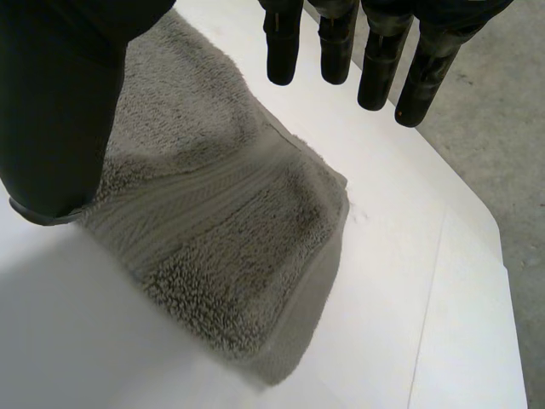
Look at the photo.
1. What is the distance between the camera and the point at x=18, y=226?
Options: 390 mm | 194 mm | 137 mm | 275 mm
137 mm
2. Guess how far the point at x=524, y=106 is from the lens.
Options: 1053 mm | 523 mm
523 mm
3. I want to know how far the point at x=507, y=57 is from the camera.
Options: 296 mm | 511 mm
511 mm
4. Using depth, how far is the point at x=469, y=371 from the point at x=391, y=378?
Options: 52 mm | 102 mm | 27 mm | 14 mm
102 mm
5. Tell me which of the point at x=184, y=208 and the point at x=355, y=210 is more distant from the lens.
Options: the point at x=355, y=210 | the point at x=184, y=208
the point at x=355, y=210
